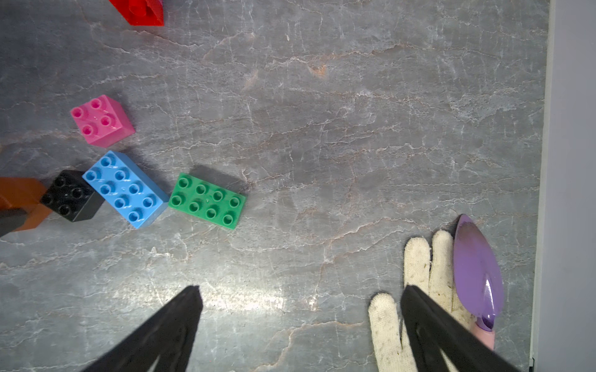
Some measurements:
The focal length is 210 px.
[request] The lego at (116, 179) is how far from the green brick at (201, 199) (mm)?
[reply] 73 millimetres.
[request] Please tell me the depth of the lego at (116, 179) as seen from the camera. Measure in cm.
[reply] 18.4 centimetres.
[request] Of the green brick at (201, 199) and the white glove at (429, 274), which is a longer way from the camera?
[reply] The white glove.
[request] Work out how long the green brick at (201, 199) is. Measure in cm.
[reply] 6.4 centimetres.
